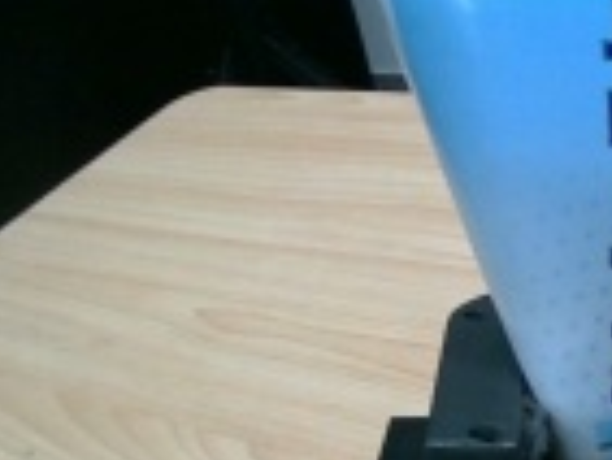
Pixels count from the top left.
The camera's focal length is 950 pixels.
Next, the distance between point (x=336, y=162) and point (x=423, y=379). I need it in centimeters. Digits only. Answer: 17.4
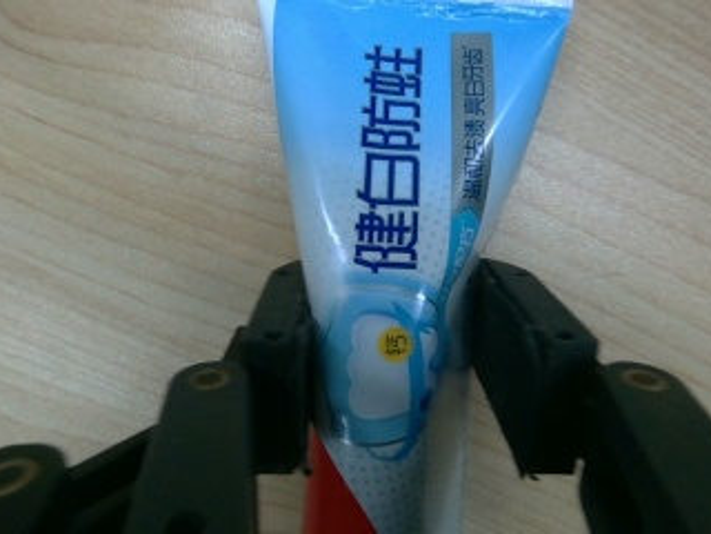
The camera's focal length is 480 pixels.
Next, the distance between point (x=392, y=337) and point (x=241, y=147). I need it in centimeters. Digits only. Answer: 5.8
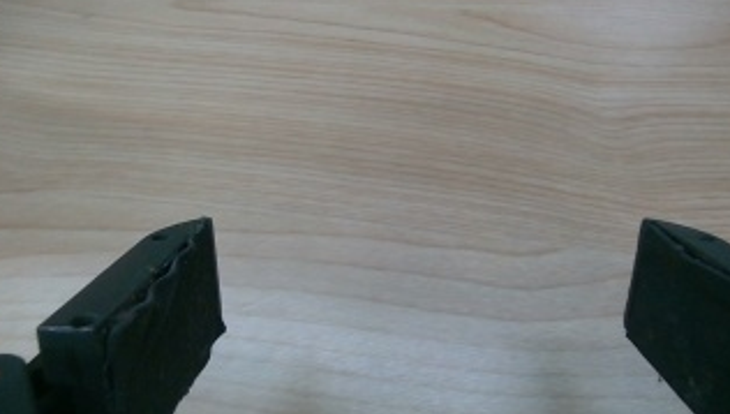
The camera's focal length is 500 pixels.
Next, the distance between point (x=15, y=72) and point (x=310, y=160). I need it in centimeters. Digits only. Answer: 12.5
